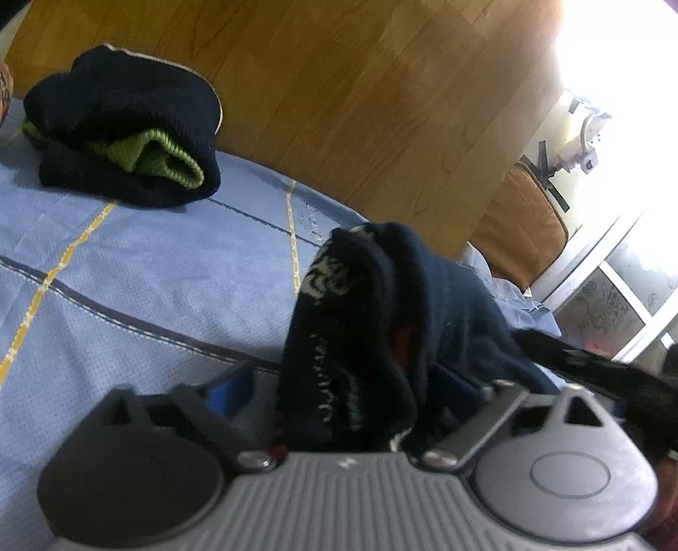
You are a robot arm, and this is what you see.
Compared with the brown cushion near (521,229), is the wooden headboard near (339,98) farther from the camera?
Nope
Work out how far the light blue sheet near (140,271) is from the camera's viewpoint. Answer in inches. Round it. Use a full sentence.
The distance between the lens and the light blue sheet near (140,271) is 6 in.
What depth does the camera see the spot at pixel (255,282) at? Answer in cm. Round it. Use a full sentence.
The spot at pixel (255,282) appears at a camera distance of 22 cm.
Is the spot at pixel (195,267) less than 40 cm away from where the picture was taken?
Yep
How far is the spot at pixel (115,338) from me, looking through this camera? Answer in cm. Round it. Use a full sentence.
In camera coordinates, the spot at pixel (115,338) has a depth of 12 cm.
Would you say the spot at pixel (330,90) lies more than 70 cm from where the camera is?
Nope
